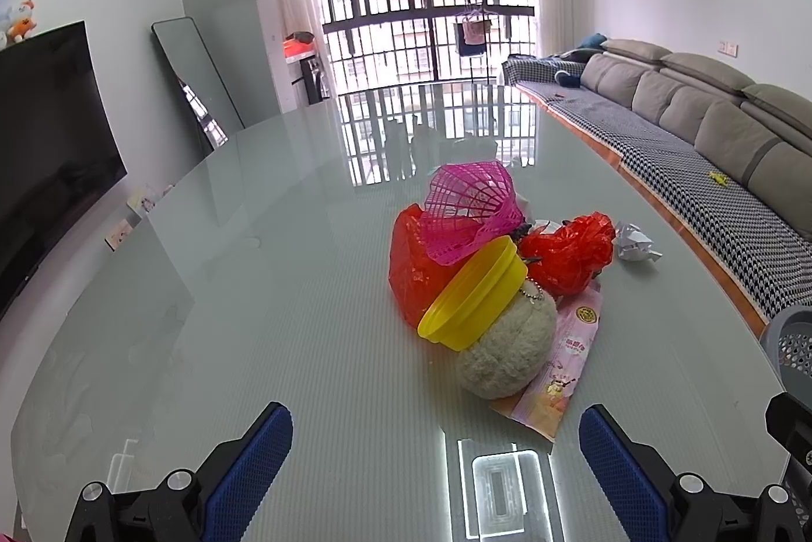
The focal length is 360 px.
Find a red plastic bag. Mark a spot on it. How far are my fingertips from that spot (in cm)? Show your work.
Where the fingertips would meet: at (436, 399), depth ≈ 13.1 cm
Red plastic bag: at (577, 250), depth ≈ 21.6 cm
Forward = object depth - fingertip depth = 21.6 - 13.1 = 8.5 cm
Right of the fingertips ≈ 9.0 cm
Down from the fingertips ≈ -7.0 cm
Total distance = sqrt(forward^2 + right^2 + down^2) = sqrt(8.5^2 + 9.0^2 + (-7.0)^2) = 14.2 cm
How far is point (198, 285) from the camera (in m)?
0.32
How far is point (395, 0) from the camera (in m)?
2.60
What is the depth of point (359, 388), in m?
0.22
